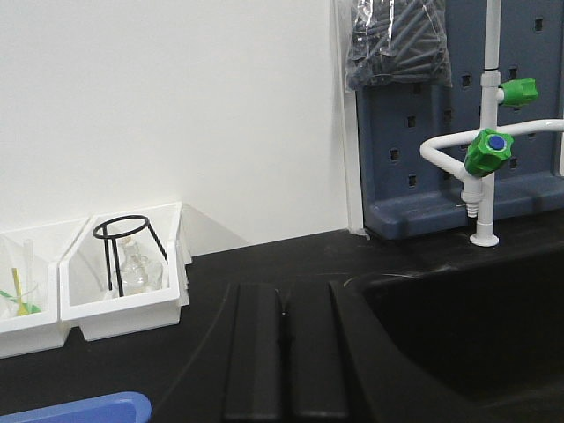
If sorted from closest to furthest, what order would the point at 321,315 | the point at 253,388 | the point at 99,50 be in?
the point at 253,388
the point at 321,315
the point at 99,50

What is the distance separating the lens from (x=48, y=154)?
2.391 ft

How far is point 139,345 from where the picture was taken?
23.31 inches

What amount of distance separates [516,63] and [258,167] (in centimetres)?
50.0

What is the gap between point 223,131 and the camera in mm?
767

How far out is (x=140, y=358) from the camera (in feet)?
1.858

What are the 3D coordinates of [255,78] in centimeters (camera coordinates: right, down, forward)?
(-4.4, -20.5, 74.8)

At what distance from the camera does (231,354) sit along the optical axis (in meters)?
0.085

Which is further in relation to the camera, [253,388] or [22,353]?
[22,353]

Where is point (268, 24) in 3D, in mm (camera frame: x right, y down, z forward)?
(-21, -289, 726)

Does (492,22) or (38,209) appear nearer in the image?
(492,22)

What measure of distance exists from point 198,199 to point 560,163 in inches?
27.49

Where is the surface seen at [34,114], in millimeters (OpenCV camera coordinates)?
(-396, -135, 706)

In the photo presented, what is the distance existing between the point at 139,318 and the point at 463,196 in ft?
1.518

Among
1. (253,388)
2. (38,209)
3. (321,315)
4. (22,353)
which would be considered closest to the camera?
(253,388)

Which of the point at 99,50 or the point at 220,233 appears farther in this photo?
the point at 220,233

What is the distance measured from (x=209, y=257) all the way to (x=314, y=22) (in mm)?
458

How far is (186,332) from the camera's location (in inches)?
23.83

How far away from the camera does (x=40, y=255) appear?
0.764 metres

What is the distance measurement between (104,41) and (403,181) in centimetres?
56.9

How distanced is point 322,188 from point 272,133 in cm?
14.4

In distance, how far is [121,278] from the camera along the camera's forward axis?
0.636 m

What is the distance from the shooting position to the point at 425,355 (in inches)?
27.86
